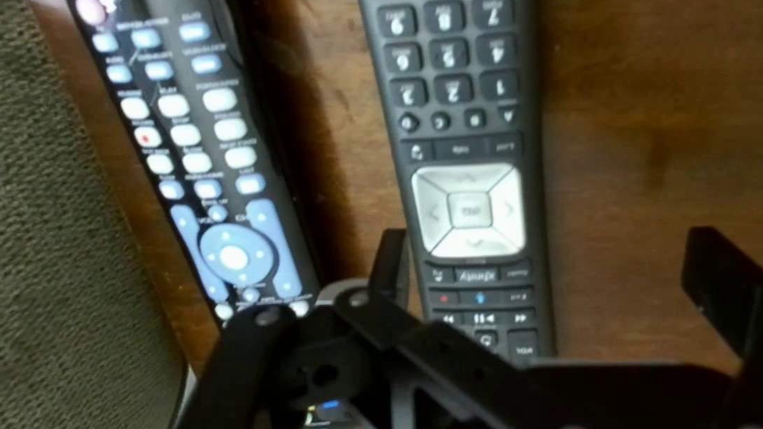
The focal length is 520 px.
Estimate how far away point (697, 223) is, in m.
0.185
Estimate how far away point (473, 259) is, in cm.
17.2
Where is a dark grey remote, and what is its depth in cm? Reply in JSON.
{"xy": [470, 211], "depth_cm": 16.3}
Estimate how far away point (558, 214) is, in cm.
19.0
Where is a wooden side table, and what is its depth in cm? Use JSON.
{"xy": [702, 99], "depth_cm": 16.3}
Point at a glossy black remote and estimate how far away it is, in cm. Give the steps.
Location: (189, 112)
Opposite edges: (135, 146), (264, 107)
Span in pixels = sqrt((264 - 135)^2 + (146 - 107)^2) = 135 px
Real span ≈ 4.4 cm
Depth = focal length * real span / span in pixels = 520 * 4.4 / 135 = 16.9 cm
